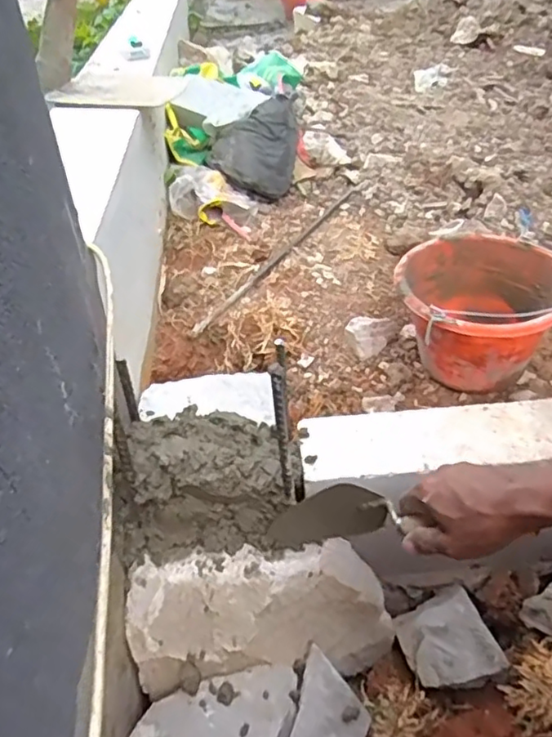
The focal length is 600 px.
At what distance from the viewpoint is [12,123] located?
1.489 ft

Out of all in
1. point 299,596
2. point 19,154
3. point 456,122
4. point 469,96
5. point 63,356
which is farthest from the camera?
point 469,96

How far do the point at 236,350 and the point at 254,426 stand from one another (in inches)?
12.62

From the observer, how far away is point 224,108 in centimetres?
133.8

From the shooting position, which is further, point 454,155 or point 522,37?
point 522,37

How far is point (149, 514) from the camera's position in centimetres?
70.7

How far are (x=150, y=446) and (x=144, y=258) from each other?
418 mm

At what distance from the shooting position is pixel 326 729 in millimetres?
638

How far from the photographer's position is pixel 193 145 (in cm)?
136.3

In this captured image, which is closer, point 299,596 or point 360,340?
point 299,596

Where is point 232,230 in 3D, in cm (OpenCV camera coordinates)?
(-9.4, -29.5, 127.3)

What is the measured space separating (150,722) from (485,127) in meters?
1.350

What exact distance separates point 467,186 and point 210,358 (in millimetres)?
663

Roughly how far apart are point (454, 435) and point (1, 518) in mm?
506

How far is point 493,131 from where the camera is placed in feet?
4.549

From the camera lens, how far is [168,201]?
123.5 centimetres

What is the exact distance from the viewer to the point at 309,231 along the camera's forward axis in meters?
1.220

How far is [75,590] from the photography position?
54.7cm

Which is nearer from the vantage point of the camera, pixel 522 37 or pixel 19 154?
pixel 19 154

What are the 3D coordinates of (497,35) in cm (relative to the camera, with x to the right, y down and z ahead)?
(66.3, -99.6, 173.8)

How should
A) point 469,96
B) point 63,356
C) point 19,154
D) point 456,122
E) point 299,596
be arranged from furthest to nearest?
point 469,96
point 456,122
point 299,596
point 63,356
point 19,154

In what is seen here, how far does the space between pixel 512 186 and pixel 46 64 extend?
0.926 m

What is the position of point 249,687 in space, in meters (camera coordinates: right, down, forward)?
(-0.029, 0.342, 0.682)
